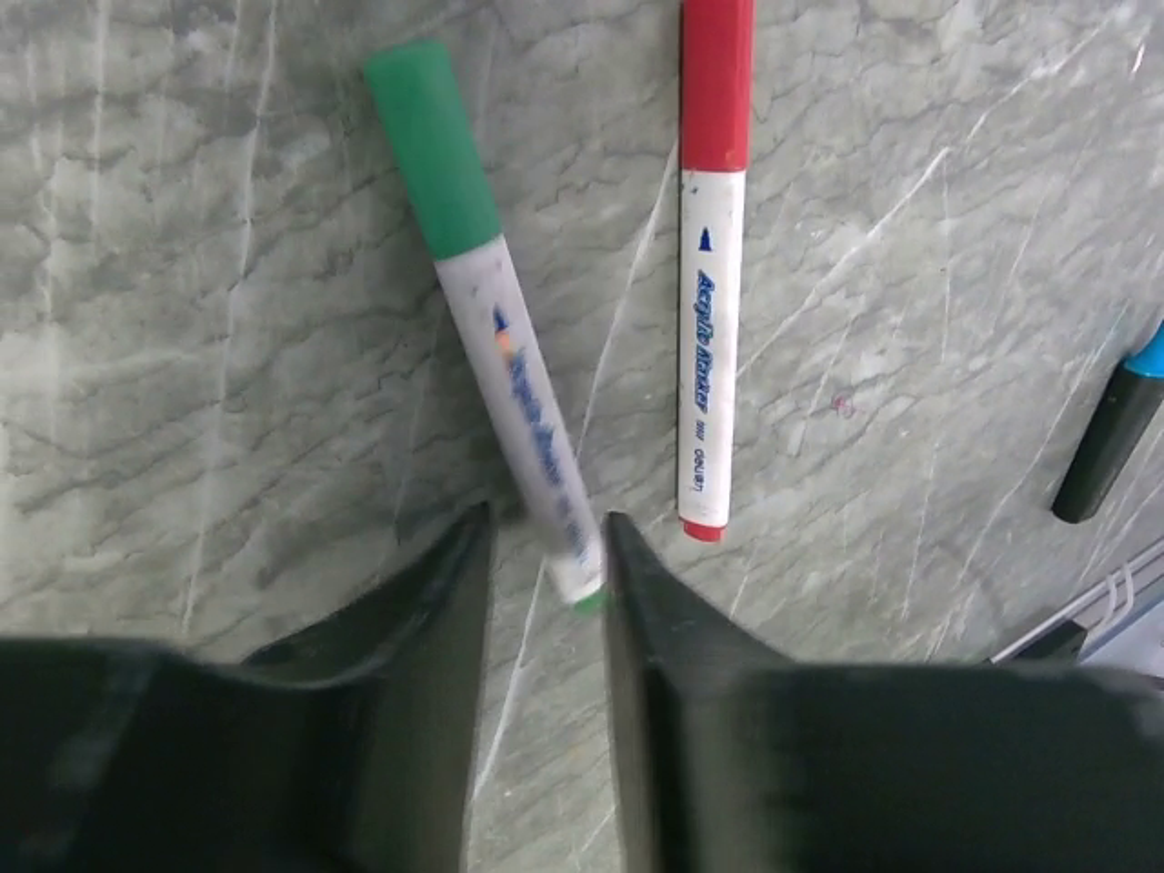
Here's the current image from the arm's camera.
- If the green pen cap located at (410, 77) slides left in the image, does the sideways gap between it and the blue cap located at (1146, 362) get smaller?
- no
- If I want to set a napkin beside the green pen cap located at (410, 77) on the side facing the blue cap located at (1146, 362), which side of the green pen cap located at (410, 77) is that in the image, right or left?
- right
- Comparing closeness to the camera, which of these claims is accurate: the green pen cap located at (410, 77) is nearer or the blue cap located at (1146, 362) is nearer?
- the green pen cap is nearer
